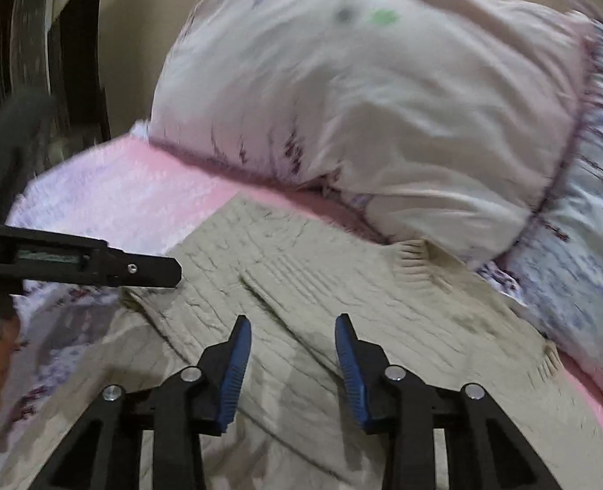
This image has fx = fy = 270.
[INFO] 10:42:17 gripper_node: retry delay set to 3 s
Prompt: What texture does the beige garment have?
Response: It has a knitted texture with fine ribbed lines.

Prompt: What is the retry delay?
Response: 3 s

Prompt: Camera distance of pixel (225, 472)? [cm] Digits only.
Response: 9.5

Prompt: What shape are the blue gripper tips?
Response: Tapered, pointed wedges

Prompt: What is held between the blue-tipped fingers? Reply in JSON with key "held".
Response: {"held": null}

Prompt: What is the distance between the camera and the sweater located at (318, 286)? [cm] Digits only.
Response: 19.4

Prompt: Work out whether pixel (214, 383) or pixel (109, 324) is the more distant one.
Response: pixel (109, 324)

Prompt: Is pixel (176, 193) set back farther from the camera than pixel (378, 334)? (Y/N)
Response: Y.

